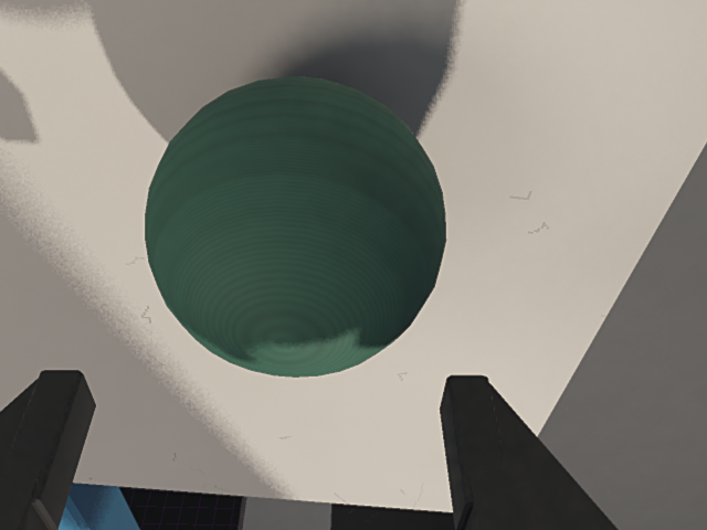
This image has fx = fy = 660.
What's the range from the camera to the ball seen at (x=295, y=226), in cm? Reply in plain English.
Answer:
The ball seen at (x=295, y=226) sits about 8.6 centimeters away.
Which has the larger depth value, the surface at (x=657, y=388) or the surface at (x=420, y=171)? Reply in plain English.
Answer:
Farther: the surface at (x=657, y=388)
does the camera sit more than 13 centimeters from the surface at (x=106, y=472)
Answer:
yes
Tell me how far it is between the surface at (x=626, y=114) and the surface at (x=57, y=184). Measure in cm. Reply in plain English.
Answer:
About 11.3 centimeters, straight-line.
